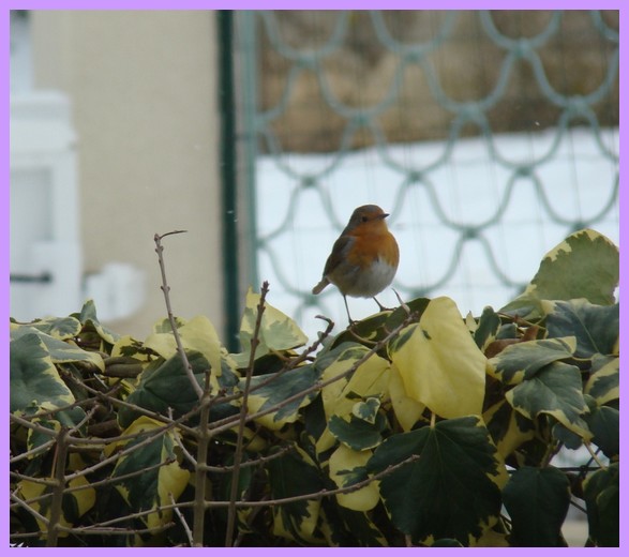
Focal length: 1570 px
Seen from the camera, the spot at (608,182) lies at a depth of 3.30 metres.
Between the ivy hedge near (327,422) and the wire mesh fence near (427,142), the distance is 1.79 metres.
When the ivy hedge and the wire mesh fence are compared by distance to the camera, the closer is the ivy hedge.
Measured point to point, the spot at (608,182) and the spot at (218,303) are 0.87 metres apart.
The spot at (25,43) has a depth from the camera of 3.52 metres.
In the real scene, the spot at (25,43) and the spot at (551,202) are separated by 1.22 metres, point to point.
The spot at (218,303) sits 3.12 metres from the camera.
